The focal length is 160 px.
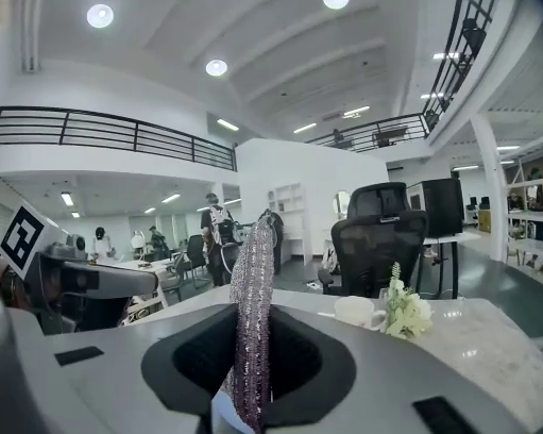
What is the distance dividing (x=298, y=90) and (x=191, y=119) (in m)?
3.386

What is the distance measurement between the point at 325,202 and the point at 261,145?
8.054ft

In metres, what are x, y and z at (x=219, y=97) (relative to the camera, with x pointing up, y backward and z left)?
(3.731, -4.232, 1.513)

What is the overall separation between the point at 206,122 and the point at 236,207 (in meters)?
2.840

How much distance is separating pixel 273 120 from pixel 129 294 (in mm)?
6602

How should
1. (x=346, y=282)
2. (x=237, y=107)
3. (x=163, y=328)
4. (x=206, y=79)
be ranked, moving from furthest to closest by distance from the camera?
(x=237, y=107) → (x=206, y=79) → (x=346, y=282) → (x=163, y=328)

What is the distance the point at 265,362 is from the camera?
0.248ft

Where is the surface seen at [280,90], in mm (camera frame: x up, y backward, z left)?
(4010, -4486, -351)

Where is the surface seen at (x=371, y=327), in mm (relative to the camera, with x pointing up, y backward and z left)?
(-278, -337, -267)

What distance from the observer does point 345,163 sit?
11.318 feet

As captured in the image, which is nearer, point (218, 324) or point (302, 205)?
point (218, 324)

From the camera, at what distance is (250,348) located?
0.257 feet

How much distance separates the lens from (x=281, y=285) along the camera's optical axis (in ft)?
8.687

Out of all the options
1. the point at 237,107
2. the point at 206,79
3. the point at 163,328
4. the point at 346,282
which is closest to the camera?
the point at 163,328

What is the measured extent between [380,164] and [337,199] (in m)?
1.219

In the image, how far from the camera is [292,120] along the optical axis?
17.438 ft

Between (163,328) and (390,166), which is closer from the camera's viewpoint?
(163,328)

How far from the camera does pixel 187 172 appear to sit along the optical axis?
3.675 m

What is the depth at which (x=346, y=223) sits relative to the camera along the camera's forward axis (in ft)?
2.480

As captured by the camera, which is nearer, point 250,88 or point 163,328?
point 163,328

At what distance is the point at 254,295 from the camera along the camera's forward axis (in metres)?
0.096

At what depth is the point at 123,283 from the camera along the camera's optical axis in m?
0.115

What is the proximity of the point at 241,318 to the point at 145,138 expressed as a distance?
414.1 centimetres
